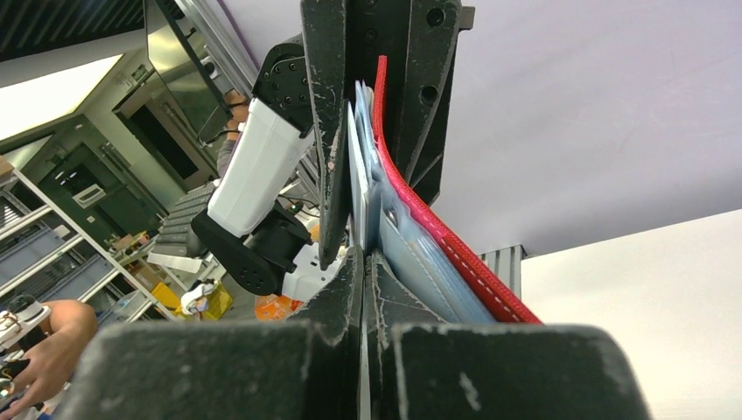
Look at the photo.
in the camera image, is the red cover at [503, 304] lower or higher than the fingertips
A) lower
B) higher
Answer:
A
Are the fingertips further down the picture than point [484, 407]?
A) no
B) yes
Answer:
A
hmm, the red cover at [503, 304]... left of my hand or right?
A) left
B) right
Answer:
B
